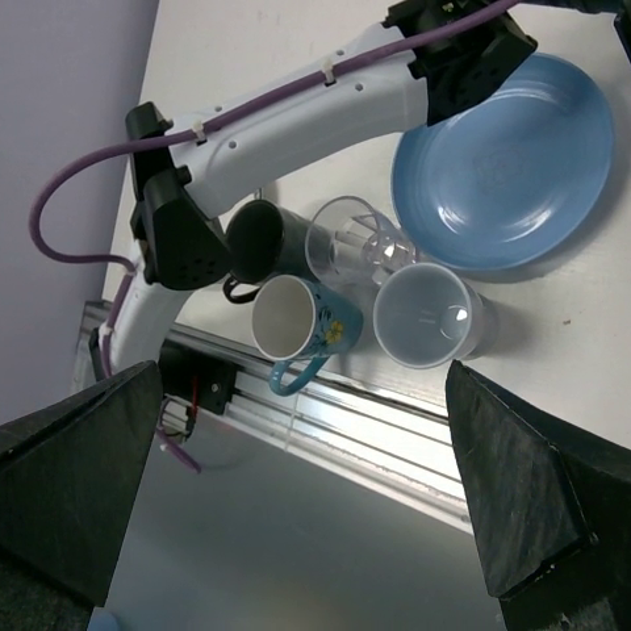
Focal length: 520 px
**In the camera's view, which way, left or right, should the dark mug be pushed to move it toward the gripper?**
Right.

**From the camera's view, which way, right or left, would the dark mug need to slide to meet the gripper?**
Right.

